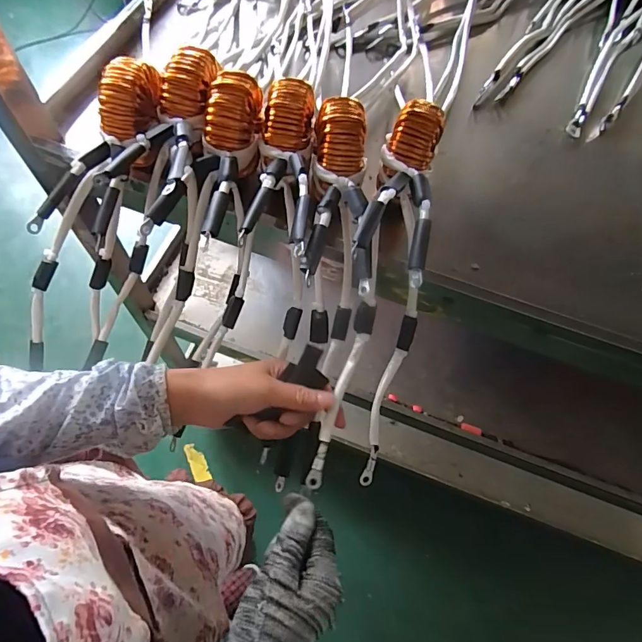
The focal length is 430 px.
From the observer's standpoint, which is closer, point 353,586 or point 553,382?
point 553,382

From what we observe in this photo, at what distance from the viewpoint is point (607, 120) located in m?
0.566

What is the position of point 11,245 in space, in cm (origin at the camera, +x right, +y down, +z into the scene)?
(-110.3, -27.0, 150.4)

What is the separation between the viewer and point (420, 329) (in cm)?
83.6

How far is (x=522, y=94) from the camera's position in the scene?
1.930 feet

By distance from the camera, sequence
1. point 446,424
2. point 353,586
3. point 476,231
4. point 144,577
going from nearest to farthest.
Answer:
point 144,577, point 476,231, point 446,424, point 353,586

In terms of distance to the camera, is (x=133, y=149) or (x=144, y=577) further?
(x=133, y=149)

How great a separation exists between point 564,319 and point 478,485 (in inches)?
33.48

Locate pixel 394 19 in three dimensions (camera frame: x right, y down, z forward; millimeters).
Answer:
(103, -426, 614)

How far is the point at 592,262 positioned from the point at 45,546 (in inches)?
21.15

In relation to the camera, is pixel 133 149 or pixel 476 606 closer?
pixel 133 149

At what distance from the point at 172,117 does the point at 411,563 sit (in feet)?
3.929

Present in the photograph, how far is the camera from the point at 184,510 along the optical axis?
48.7 cm

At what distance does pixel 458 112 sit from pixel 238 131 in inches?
12.09

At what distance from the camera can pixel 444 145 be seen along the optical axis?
534 mm

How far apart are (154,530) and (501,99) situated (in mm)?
647

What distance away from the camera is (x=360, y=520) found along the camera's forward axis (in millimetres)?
1254

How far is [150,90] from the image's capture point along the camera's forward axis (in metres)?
0.422

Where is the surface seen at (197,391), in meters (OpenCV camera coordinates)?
(-0.102, 0.058, 0.352)

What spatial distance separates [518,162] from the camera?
0.532 metres

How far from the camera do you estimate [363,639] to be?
3.524 ft

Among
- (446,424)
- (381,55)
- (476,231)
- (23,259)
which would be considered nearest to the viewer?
(476,231)

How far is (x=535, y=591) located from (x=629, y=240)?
4.080ft
